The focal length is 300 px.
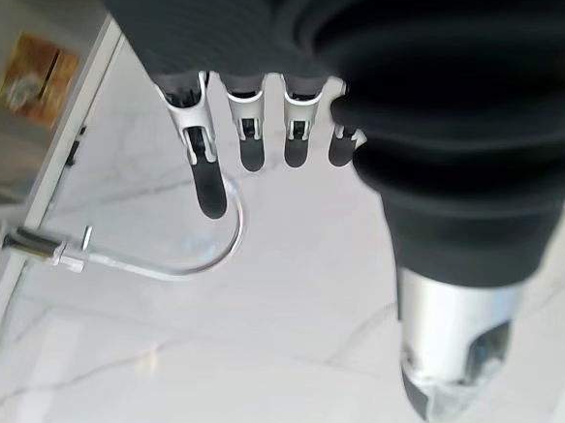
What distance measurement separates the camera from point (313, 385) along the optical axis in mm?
745

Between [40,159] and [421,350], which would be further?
[40,159]

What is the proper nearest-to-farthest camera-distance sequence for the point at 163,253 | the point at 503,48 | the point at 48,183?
the point at 503,48 → the point at 48,183 → the point at 163,253

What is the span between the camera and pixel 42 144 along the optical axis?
1.438 ft

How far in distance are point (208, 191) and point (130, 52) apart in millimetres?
544

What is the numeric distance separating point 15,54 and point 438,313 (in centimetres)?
57.4

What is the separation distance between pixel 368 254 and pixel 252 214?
320 millimetres

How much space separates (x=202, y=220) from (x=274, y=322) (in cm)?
29.4

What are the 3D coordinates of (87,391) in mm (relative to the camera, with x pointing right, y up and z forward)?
(-381, -353, 583)

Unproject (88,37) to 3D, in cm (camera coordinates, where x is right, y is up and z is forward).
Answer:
(-27.4, 24.6, 44.7)

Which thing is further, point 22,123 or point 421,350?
point 22,123

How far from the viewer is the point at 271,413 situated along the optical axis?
717 mm

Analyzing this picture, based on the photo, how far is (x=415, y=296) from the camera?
6.7 centimetres

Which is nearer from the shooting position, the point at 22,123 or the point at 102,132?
the point at 22,123

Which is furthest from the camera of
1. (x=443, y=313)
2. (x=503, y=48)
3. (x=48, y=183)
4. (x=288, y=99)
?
(x=48, y=183)

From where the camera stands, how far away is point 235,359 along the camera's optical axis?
67.5 centimetres

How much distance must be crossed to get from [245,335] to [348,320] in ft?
0.876

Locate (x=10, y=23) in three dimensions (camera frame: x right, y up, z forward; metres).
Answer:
(-0.357, 0.246, 0.411)

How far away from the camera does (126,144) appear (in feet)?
1.864

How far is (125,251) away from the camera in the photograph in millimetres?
586

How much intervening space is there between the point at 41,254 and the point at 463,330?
20.52 inches

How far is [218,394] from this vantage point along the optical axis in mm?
671

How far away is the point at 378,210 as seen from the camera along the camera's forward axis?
753 millimetres
